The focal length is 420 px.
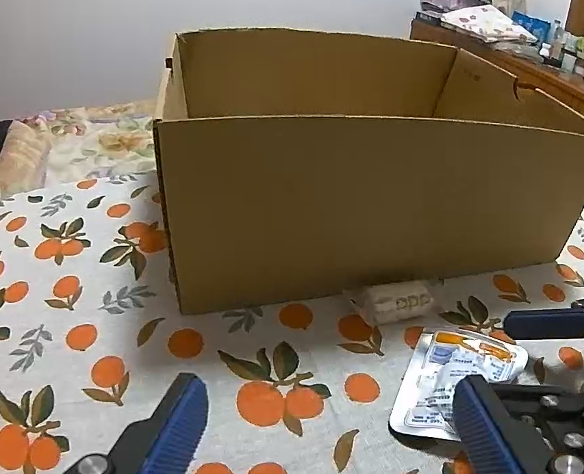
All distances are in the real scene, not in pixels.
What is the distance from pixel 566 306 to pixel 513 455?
25.3 cm

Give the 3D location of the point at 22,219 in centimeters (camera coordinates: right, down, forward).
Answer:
(-23.6, -2.0, 31.3)

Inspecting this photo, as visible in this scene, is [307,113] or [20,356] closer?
[20,356]

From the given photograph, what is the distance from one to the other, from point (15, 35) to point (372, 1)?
1793 millimetres

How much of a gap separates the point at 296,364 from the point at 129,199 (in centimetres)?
21.3

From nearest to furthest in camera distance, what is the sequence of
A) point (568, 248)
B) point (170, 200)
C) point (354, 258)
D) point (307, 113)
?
point (170, 200), point (354, 258), point (568, 248), point (307, 113)

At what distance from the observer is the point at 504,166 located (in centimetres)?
22.5

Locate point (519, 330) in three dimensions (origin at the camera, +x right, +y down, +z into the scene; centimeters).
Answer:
(13.3, 5.4, 21.7)

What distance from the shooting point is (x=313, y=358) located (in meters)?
0.224

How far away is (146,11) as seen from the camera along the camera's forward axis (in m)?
1.675

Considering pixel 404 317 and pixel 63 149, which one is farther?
pixel 63 149

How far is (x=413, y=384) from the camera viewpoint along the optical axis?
0.670ft

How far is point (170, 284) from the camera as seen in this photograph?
0.263 meters

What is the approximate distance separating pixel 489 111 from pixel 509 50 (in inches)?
61.02

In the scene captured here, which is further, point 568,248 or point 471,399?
point 568,248

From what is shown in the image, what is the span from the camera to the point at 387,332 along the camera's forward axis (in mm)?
241

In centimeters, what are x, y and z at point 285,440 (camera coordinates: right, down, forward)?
(-0.4, 9.6, 18.3)

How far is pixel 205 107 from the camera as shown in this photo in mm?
391

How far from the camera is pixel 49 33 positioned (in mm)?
1556

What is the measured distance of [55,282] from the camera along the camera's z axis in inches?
10.14

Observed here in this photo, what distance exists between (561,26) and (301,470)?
7.073 ft

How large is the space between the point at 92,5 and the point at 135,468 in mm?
2063

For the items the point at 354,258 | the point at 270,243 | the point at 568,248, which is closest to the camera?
the point at 270,243
